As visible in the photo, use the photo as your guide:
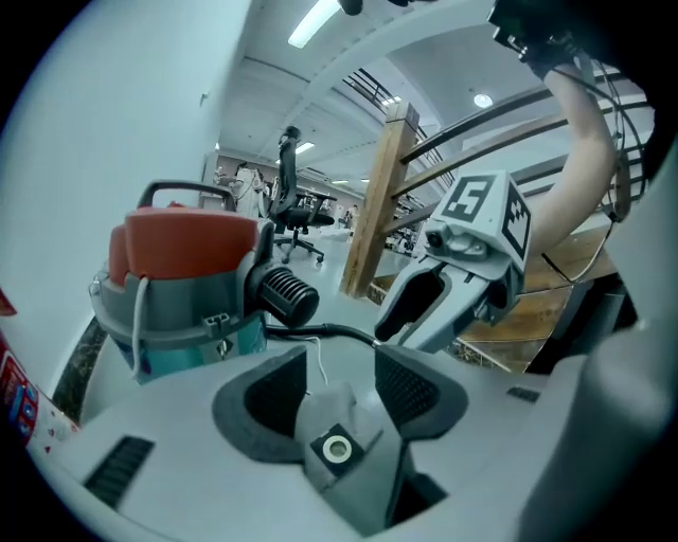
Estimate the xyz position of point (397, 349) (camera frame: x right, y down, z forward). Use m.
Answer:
(0.037, 0.050, 0.089)

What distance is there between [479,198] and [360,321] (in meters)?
0.769

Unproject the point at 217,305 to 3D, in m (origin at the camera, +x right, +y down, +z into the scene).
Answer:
(-0.135, 0.041, 0.152)

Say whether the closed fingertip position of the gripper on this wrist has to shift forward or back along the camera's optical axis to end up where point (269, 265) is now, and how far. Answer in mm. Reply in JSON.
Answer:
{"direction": "forward", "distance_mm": 61}

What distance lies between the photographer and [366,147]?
350.8 centimetres

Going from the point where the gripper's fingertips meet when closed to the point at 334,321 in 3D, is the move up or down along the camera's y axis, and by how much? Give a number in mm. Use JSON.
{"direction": "down", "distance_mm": 199}

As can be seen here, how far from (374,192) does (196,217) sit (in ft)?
3.002

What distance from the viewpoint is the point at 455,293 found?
0.394 feet

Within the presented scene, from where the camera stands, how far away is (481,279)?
10.7 cm

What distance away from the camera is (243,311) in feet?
0.568

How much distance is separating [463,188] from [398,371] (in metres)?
0.179

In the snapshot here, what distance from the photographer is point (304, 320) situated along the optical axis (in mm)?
159

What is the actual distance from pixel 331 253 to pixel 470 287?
6.672 ft

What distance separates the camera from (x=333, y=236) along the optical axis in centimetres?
371.0

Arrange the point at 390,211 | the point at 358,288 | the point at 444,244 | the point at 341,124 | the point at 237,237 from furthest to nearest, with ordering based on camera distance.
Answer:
1. the point at 341,124
2. the point at 358,288
3. the point at 390,211
4. the point at 237,237
5. the point at 444,244

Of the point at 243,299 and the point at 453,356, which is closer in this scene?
the point at 243,299

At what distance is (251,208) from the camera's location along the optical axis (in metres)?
2.165

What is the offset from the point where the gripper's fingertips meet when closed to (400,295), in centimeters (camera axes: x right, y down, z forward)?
(6.2, -2.3, 6.1)

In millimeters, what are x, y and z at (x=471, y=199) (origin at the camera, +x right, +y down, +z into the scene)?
(126, -66, 118)

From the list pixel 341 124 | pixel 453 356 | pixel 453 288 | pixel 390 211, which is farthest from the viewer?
pixel 341 124

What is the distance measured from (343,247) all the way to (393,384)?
2732 millimetres

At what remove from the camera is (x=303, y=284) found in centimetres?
16.1

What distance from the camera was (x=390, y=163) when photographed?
2.537 ft

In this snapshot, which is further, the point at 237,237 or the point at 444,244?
the point at 237,237

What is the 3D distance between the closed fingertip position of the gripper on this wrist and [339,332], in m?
0.556

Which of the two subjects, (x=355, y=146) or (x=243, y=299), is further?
(x=355, y=146)

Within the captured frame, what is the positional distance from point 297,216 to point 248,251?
122.9 centimetres
